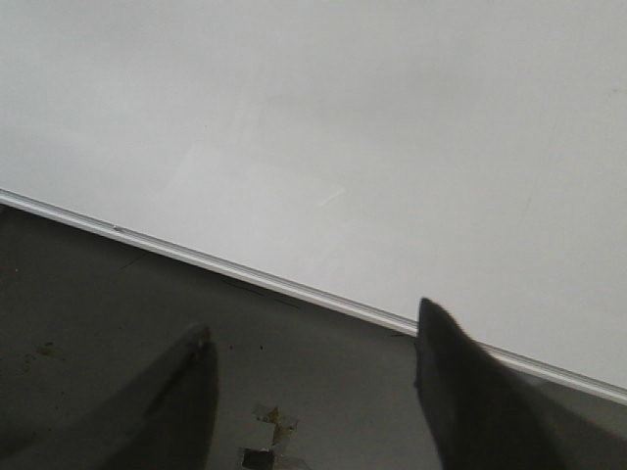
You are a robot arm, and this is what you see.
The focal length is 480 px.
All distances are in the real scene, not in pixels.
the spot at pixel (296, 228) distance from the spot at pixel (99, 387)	0.857m.
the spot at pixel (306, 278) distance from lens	0.460m.
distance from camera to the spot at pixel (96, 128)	0.432m.
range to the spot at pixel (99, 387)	1.070m.
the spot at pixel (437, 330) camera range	0.103m.
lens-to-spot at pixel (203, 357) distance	0.100m.
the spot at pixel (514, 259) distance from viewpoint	0.397m.
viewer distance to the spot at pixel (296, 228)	0.434m.
